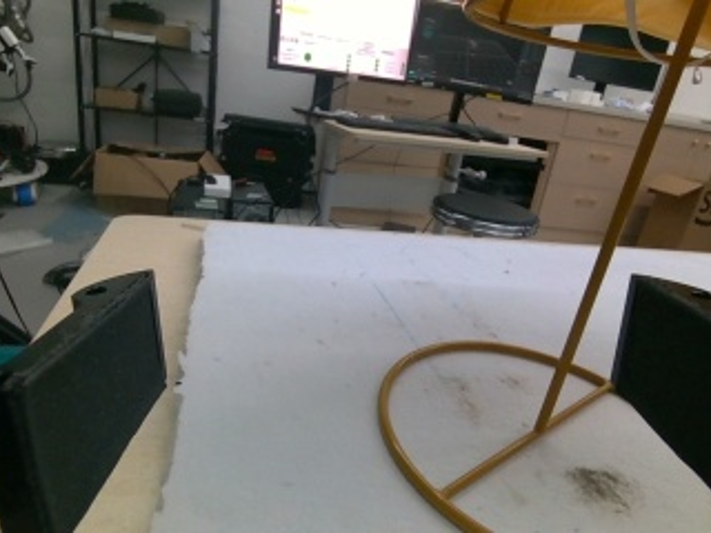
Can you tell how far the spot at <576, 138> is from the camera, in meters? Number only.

2.90

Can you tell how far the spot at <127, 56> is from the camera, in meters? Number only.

2.88

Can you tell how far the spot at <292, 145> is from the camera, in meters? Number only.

2.56

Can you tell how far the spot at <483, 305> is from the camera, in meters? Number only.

0.37

